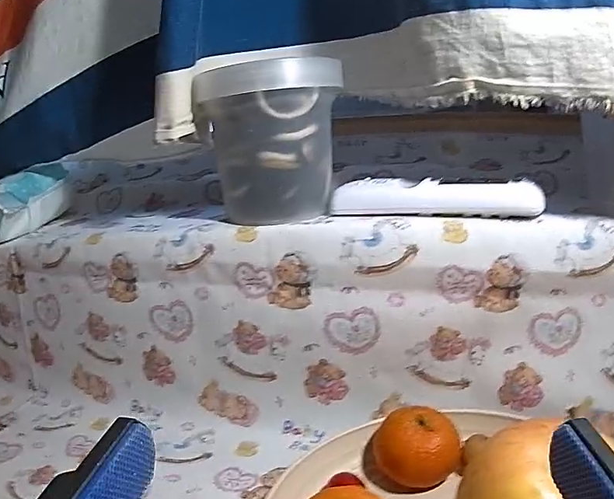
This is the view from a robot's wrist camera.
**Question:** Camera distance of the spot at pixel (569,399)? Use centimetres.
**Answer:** 26.8 centimetres

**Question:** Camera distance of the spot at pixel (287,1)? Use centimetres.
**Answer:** 35.0 centimetres

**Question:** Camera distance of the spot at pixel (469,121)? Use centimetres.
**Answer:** 41.5 centimetres

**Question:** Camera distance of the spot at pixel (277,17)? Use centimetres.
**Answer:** 35.4 centimetres

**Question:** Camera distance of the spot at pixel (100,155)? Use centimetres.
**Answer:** 40.0 centimetres

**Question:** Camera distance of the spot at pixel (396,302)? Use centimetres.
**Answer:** 29.4 centimetres

